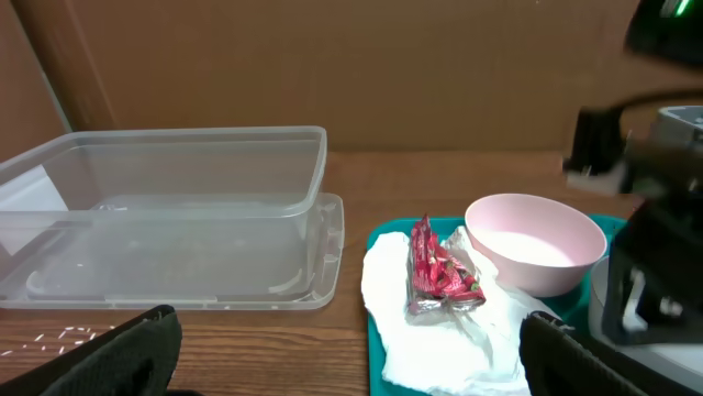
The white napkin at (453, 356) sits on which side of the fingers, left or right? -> right
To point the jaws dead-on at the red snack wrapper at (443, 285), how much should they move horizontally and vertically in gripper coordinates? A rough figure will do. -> right by 8 centimetres, down by 13 centimetres
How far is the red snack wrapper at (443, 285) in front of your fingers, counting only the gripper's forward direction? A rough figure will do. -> 17 centimetres
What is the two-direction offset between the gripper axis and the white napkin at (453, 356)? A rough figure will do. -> right by 7 centimetres, down by 14 centimetres
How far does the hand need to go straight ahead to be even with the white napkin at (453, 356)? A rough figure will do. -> 11 centimetres
